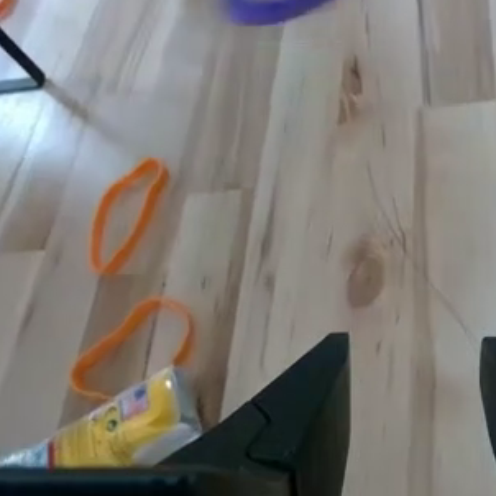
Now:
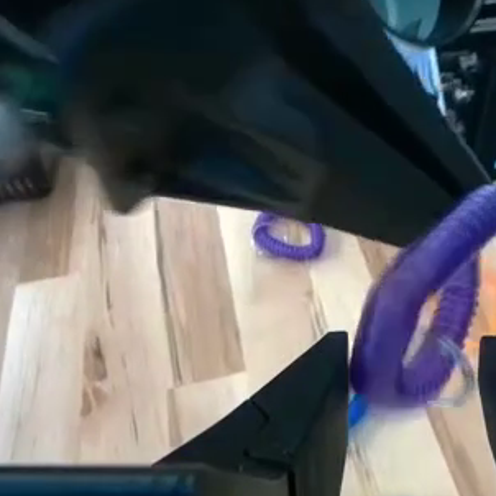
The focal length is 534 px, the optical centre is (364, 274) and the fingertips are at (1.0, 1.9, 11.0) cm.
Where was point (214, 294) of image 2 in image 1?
[472, 26]
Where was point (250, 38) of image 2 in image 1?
out of view
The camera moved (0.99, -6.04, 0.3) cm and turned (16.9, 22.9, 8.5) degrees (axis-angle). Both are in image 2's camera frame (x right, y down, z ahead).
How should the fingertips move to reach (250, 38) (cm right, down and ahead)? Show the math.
In image 1: out of view, so can't triangulate
Depth ≈ 9.1 cm
Right of the camera = (x − centre x) × depth / focal length = (250 − 364) × 9.1 / 534 = -1.9 cm
Down from the camera = (y − centre y) × depth / focal length = (38 − 274) × 9.1 / 534 = -4.0 cm
Offset = (right, down, depth) − fingertips = (-1.9, -4.0, 9.1) − (1.0, 1.9, 11.0) = (-2.9, -5.9, -1.9) cm
Would the fingertips close on that exact spot? no
